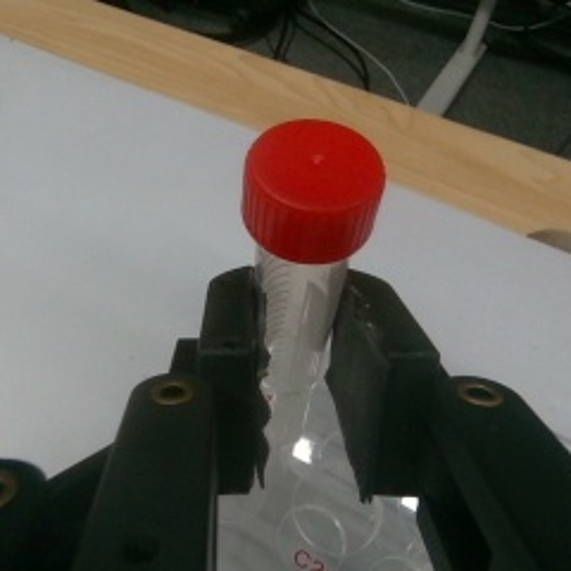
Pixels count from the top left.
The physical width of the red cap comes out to 0.6 inches.
